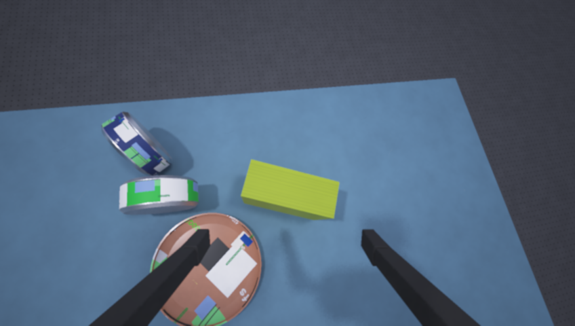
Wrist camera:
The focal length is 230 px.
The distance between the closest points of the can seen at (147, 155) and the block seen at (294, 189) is 10.6 centimetres.
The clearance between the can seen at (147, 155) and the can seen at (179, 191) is 1.1 centimetres.
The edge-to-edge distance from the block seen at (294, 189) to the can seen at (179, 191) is 5.6 centimetres.
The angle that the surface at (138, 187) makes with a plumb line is 79 deg.
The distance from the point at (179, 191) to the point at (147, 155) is 5.9 centimetres.
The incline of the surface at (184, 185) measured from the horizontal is 54 deg.
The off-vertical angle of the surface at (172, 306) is 63 deg.
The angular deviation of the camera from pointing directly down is 17 deg.
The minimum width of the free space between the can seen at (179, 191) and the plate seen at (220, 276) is 1.1 centimetres.
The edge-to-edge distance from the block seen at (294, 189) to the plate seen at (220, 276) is 2.5 centimetres.
